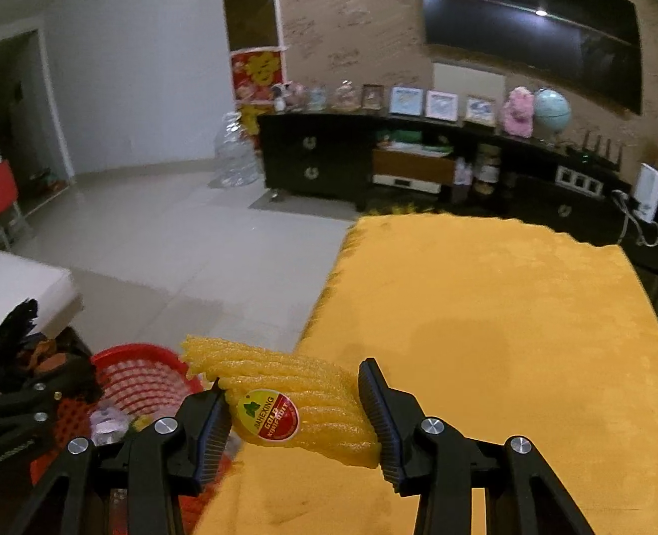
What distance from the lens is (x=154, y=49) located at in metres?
1.51

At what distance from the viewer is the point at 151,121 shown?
188.3 centimetres

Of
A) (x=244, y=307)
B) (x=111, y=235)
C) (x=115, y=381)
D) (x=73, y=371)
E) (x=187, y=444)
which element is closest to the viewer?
(x=187, y=444)

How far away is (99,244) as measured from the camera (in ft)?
4.21

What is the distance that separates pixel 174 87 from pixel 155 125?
0.37 m

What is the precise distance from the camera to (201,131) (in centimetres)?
185.0

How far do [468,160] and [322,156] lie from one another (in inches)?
26.44

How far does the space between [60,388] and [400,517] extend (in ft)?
0.76

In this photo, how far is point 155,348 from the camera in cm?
25.9

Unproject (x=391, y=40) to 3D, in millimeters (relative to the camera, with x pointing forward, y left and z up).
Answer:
(1231, -340, 1149)

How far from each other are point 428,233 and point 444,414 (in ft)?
0.94

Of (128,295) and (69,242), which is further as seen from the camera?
(69,242)

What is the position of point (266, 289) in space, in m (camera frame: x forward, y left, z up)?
(0.961, 0.195, -0.067)

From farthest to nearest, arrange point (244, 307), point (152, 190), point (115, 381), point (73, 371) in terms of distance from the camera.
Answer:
point (152, 190)
point (244, 307)
point (115, 381)
point (73, 371)

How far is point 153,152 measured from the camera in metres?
2.06

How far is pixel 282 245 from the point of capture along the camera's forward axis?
45.74 inches

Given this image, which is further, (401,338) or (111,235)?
(111,235)

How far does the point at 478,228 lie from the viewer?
0.47 metres

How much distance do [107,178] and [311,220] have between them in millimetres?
2314

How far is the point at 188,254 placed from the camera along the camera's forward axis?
1138 mm

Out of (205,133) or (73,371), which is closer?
(73,371)

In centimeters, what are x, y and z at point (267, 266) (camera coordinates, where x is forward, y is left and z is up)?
(105.1, 20.9, 0.3)

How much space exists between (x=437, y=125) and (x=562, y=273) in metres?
0.87
